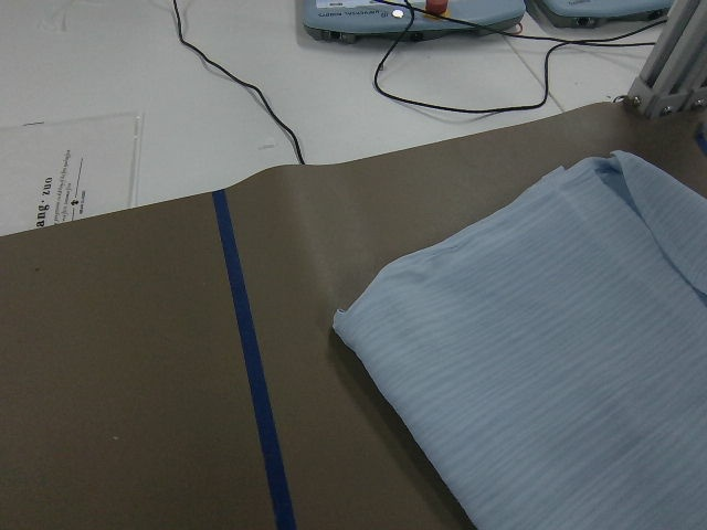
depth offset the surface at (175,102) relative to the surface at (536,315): 11.3 inches
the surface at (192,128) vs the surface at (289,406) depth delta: 11.4 inches
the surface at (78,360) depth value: 12.7 inches
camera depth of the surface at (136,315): 13.4 inches
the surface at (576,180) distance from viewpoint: 15.4 inches
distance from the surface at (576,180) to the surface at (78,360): 14.6 inches
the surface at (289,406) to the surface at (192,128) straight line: 16.1 inches
